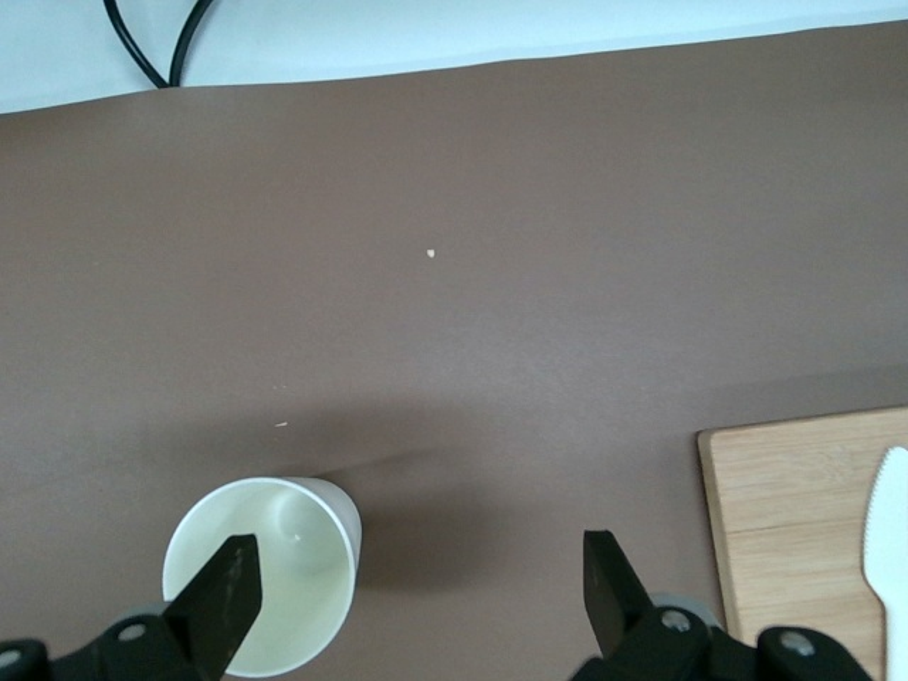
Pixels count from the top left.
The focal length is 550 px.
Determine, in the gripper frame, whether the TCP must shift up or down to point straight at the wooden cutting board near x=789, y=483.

down

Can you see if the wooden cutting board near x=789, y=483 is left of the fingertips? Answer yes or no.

No

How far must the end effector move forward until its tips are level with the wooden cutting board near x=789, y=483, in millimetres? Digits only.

119

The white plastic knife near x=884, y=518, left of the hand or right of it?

right

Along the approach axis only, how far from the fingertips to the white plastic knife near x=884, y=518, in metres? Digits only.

0.114

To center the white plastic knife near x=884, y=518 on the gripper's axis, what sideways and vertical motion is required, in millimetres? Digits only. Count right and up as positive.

[235, -46]

